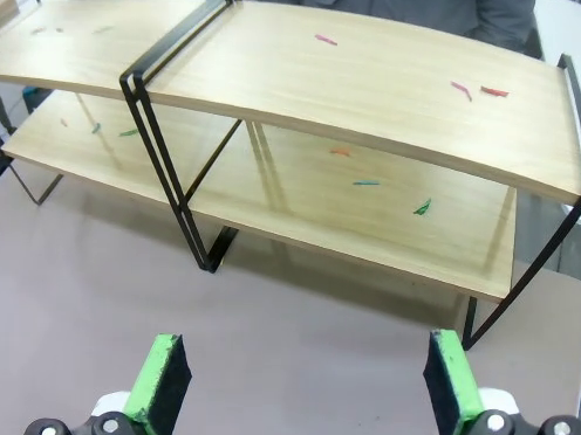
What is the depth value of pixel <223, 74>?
37.7 centimeters
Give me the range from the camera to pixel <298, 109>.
34.2 centimeters
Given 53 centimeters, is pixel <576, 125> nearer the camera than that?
Yes
